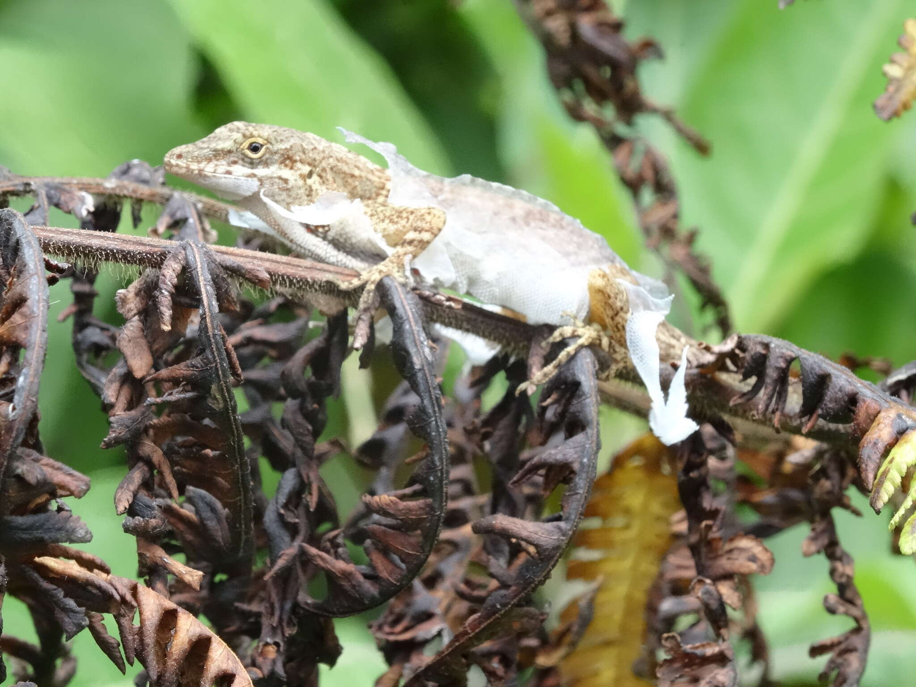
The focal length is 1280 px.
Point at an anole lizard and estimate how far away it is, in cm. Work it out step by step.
Pixel: (443, 243)
Endpoints: (176, 147), (689, 341)
Size in pixels = sqrt((689 - 176)^2 + (341 - 147)^2) = 548 px
Real size ≈ 5.3 cm
Distance = focal length * real size / size in pixels = 1280 * 5.3 / 548 = 12.4 cm
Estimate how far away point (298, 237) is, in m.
0.121
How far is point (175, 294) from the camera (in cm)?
9.5
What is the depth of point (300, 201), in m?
0.124
